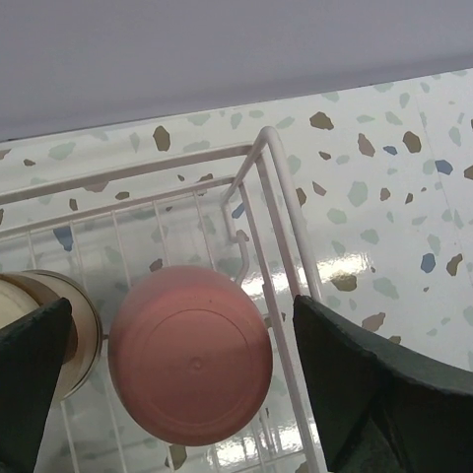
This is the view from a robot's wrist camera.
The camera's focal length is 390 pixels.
Tell me which way, left or right, the TCP should go for the dish rack at 260,448. Right.
So how far away from us is the dish rack at 260,448 in this picture? No need to be exact. 0.27 m.
